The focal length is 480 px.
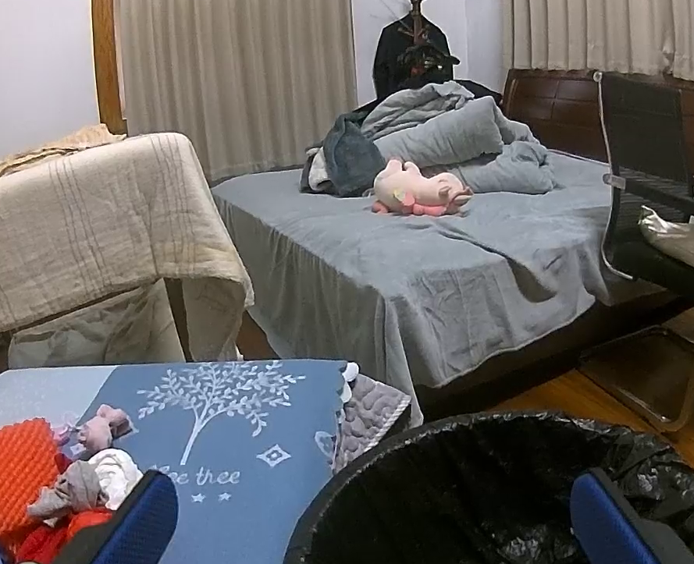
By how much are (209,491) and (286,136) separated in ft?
8.980

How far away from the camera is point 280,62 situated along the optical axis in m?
2.719

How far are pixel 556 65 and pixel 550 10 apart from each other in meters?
0.377

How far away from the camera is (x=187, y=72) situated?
8.147ft

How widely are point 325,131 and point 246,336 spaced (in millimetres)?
1674

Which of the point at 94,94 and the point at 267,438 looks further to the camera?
the point at 94,94

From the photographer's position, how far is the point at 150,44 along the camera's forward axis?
2327 millimetres

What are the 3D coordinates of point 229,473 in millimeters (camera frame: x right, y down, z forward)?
(-113, 178, 416)

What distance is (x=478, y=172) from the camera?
5.474 ft

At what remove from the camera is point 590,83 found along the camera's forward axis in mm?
2381

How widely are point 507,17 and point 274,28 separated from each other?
1537 millimetres

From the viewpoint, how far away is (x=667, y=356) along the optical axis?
1.343 m

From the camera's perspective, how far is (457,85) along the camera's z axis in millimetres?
1769

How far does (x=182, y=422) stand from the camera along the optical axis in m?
0.497

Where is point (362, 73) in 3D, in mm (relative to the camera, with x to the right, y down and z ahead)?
(88, -1416, 3027)

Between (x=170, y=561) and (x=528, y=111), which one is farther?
(x=528, y=111)

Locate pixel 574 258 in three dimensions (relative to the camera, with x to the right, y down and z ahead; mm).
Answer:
(621, -78, 1211)

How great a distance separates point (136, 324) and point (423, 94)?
151.0cm

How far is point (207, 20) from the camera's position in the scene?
2.430 meters

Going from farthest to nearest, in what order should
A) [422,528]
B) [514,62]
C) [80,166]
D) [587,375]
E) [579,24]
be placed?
[514,62], [579,24], [587,375], [80,166], [422,528]

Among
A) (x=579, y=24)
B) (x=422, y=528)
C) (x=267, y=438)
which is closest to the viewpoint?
(x=422, y=528)

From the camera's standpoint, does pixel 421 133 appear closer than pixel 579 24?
Yes

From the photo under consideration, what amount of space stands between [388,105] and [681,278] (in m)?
1.346
